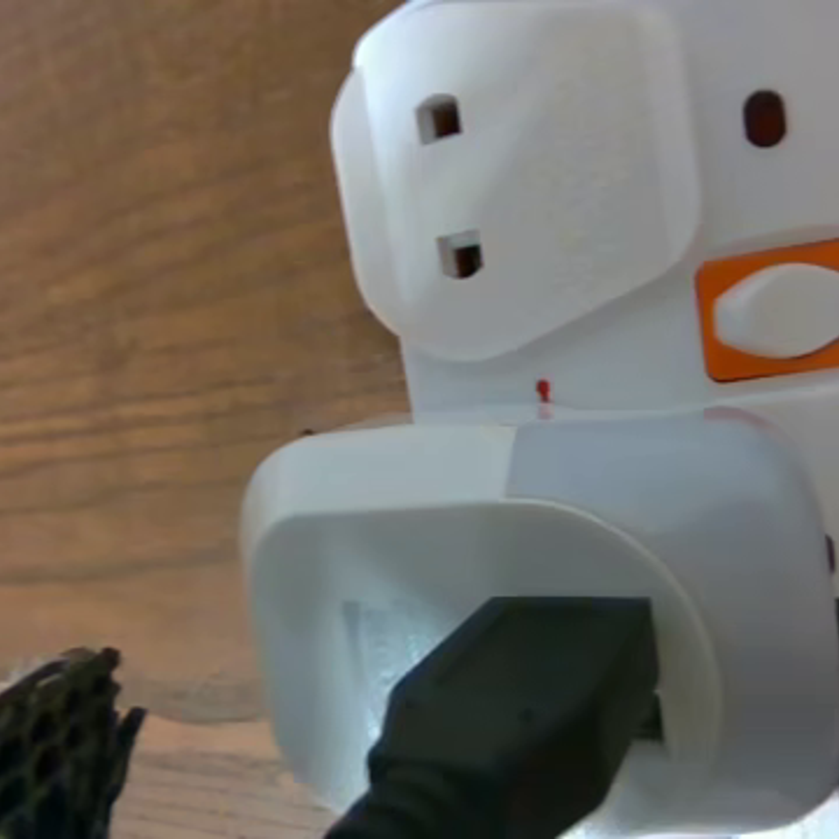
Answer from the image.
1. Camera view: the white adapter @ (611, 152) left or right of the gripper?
Right.
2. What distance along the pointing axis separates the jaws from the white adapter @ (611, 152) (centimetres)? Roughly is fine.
3 cm.
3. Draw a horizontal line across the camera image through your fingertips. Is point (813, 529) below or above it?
Above.
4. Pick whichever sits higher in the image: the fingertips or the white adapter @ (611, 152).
The white adapter @ (611, 152).
